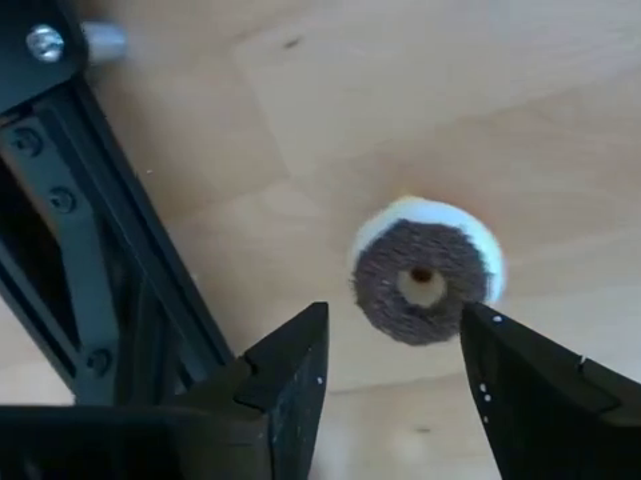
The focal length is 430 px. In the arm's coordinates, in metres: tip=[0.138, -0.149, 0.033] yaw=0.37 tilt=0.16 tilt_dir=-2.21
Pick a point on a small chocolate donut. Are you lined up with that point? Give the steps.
Small chocolate donut: pixel (421, 271)
Spot straight below the gripper: (388, 266)
Offset right in the picture ≈ 0.010 m
Offset up in the picture ≈ -0.001 m
Picture right, in the arm's axes = (cos(yaw), sin(yaw)) = (cos(0.37), sin(0.37)) = (0.932, 0.362)
Picture up, in the arm's axes = (-sin(yaw), cos(yaw)) = (-0.362, 0.932)
Move = offset right * picture right + offset up * picture up = 0.010 * (0.932, 0.362) + (-0.001) * (-0.362, 0.932) = (0.010, 0.003) m
New position = tip + move = (0.138, -0.149) + (0.010, 0.003) = (0.148, -0.146) m
Distance to move = sqrt(0.010^2 + 0.003^2) = 0.010 m
Lined up (within 0.02 m)? 0.010 < 0.02, so yes
